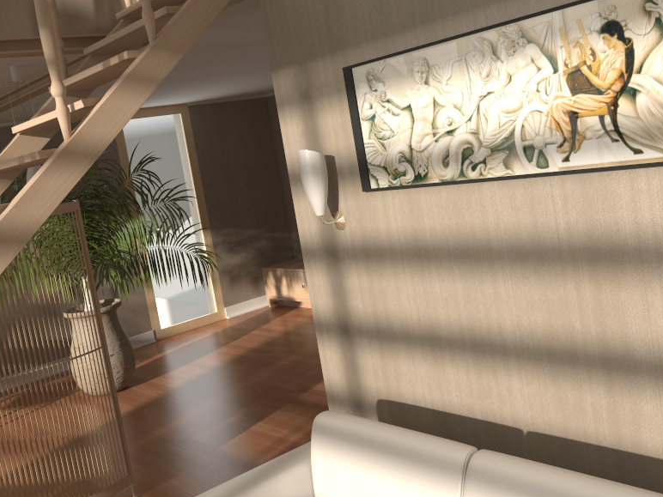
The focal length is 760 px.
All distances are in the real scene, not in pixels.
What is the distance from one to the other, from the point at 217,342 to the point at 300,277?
4.02 ft

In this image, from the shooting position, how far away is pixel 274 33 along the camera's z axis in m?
3.21

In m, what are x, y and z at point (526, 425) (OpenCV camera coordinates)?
(0.66, 0.60, 2.65)

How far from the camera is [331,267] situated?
3.27m

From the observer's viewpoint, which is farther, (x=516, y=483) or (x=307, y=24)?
(x=307, y=24)

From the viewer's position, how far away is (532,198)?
2429mm

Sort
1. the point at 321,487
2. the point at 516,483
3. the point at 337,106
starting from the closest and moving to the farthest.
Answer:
1. the point at 516,483
2. the point at 321,487
3. the point at 337,106

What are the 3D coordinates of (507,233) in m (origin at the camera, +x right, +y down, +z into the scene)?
(0.58, -0.05, 2.53)

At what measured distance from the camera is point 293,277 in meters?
8.22

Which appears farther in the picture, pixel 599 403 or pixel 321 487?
pixel 321 487

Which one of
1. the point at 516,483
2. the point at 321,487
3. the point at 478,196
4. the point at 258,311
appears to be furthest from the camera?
the point at 258,311

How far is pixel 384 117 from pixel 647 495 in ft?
5.02

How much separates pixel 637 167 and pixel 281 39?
1.63m

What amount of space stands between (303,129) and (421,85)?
0.71m

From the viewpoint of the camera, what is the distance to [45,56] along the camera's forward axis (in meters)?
2.68

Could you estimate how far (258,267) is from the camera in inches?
344

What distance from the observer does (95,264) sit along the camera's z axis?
6059 millimetres

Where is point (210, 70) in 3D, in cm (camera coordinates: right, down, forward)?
(-90, -133, 564)

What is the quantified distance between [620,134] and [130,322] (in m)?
6.36

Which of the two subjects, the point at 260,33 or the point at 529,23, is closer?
the point at 529,23

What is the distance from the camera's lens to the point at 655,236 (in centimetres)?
215

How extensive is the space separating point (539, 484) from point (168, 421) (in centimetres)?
368

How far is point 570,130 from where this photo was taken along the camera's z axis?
2259 millimetres
